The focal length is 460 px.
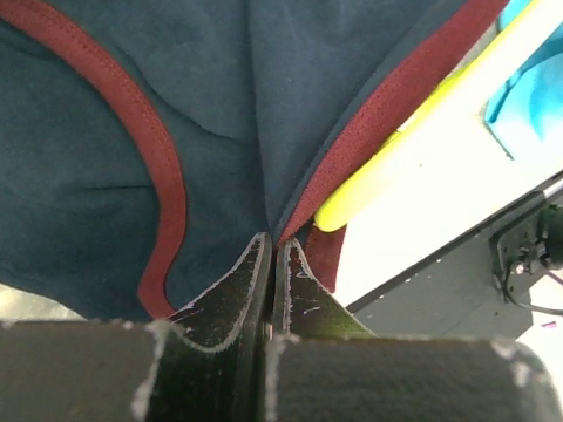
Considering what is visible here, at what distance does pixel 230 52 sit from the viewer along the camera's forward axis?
20.3cm

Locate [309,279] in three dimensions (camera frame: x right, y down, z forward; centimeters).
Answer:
(0.6, 1.5, 10.5)

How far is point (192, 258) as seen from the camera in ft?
0.725

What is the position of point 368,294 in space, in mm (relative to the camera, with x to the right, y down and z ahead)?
(64, 61, 338)

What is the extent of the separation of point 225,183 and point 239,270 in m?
0.109

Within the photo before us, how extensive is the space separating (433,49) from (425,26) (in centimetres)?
1.2

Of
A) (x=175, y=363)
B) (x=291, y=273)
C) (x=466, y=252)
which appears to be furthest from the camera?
(x=466, y=252)

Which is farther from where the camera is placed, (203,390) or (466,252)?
(466,252)

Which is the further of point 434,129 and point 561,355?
point 561,355

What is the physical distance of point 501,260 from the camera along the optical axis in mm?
421

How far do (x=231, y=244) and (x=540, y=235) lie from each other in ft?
1.211

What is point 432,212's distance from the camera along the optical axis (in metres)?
0.377

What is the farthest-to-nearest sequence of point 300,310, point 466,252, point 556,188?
point 556,188 → point 466,252 → point 300,310

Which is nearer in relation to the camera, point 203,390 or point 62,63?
point 203,390

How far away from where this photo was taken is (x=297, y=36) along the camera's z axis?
20.1cm

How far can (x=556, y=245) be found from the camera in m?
0.445

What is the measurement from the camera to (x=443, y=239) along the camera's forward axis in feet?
1.269

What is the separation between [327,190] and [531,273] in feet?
1.274

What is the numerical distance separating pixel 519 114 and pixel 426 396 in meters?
0.465

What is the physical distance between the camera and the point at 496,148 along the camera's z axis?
431mm

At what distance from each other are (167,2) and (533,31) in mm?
140

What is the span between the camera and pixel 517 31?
133mm

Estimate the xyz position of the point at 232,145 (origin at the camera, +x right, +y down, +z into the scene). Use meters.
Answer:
(-0.022, -0.030, 0.212)
